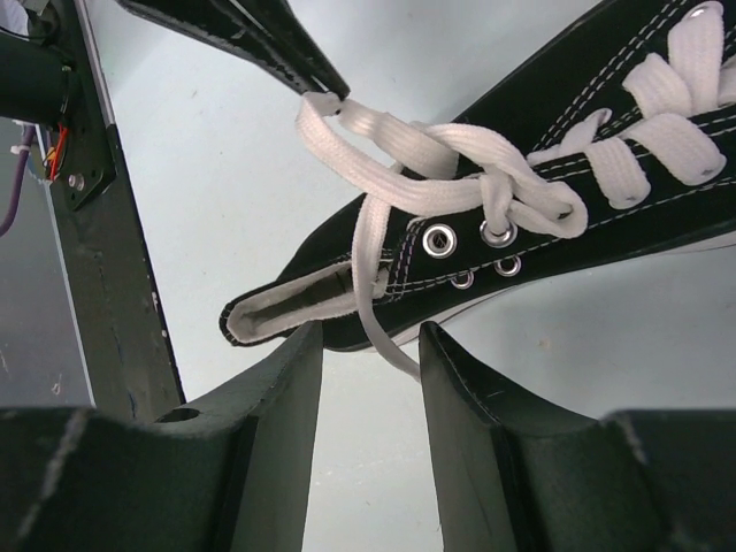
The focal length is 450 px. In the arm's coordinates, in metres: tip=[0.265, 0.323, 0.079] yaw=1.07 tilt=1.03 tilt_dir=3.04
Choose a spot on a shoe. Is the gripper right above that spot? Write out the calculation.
Shoe: at (604, 166)
Spot straight below the gripper: (369, 329)
Offset right in the picture ≈ 0.071 m
Offset up in the picture ≈ 0.043 m
Picture right, in the arm's axes = (cos(yaw), sin(yaw)) = (cos(1.07), sin(1.07)) = (0.480, 0.877)
Picture up, in the arm's axes = (-sin(yaw), cos(yaw)) = (-0.877, 0.480)
Move = offset right × picture right + offset up × picture up = 0.071 × (0.480, 0.877) + 0.043 × (-0.877, 0.480) = (-0.004, 0.083) m
Goal = tip + move = (0.265, 0.323) + (-0.004, 0.083) = (0.261, 0.406) m
Length of the move = √((-0.004)² + 0.083²) = 0.083 m
Lined up (within 0.02 m)? 0.083 ≥ 0.02, so no
